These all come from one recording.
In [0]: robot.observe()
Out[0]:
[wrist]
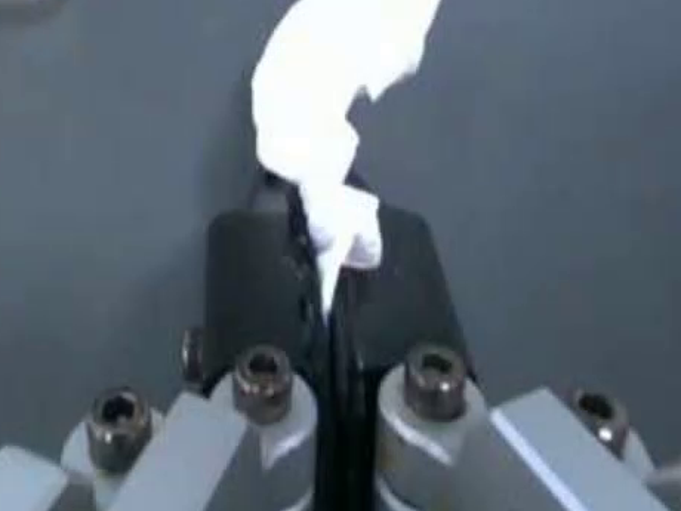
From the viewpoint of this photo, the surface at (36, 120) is 0.135 meters away.
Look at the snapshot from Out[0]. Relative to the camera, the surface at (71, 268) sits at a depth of 0.124 meters.
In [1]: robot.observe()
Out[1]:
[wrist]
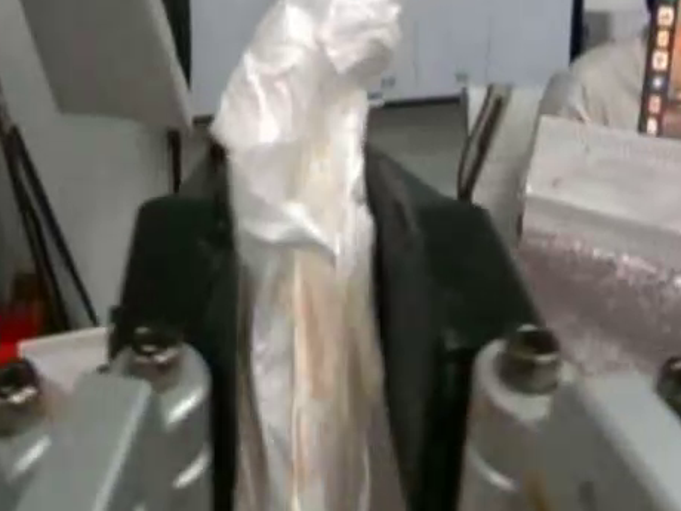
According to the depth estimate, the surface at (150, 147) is 2.555 meters from the camera.
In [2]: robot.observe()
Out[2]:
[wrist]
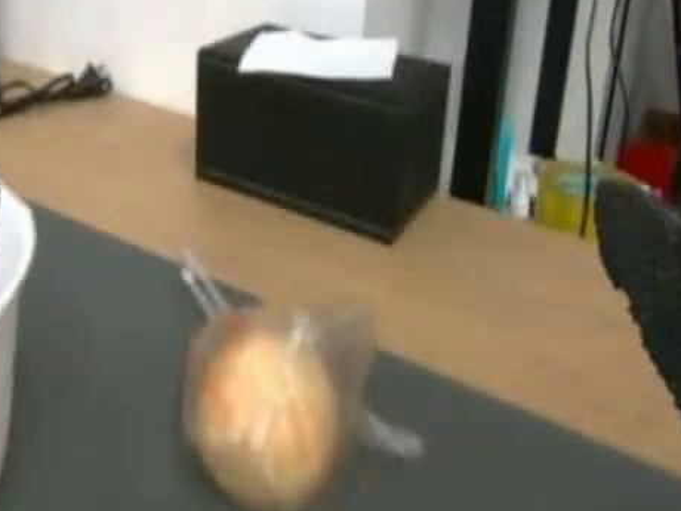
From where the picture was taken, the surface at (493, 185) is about 0.888 meters away.
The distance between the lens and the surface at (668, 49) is 2.458 meters.
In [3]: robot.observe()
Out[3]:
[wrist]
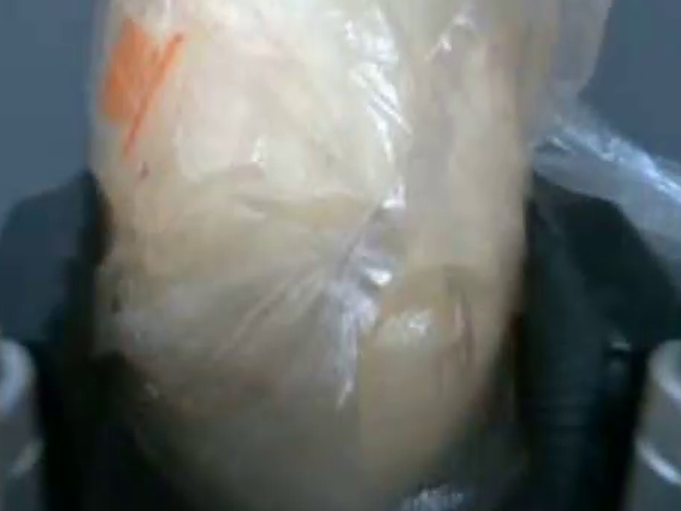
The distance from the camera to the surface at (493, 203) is 0.098 meters.
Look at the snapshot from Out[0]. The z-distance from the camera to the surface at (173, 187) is 0.134 meters.
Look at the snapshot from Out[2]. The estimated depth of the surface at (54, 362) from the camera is 0.437 meters.
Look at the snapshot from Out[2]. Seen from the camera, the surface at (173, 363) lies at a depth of 0.453 meters.
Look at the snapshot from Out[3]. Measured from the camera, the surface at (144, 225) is 0.095 meters away.
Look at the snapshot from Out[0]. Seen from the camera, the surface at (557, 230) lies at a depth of 0.143 meters.
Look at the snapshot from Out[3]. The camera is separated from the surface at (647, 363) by 0.087 meters.
